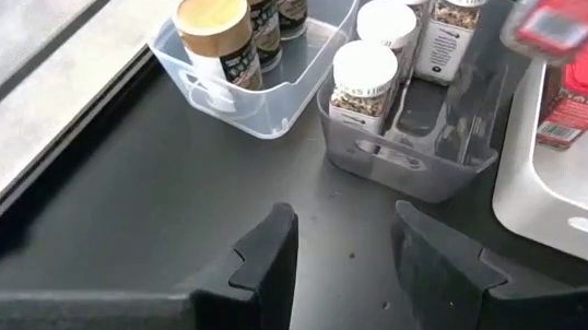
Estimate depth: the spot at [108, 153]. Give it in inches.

~14.2 in

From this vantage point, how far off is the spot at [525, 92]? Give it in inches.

~12.0 in

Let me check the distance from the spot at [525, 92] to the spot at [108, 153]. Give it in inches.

~15.8 in

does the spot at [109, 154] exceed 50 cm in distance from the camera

nope

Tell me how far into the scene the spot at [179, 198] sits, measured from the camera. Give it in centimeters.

~33.2 cm

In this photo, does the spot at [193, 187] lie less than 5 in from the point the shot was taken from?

nope

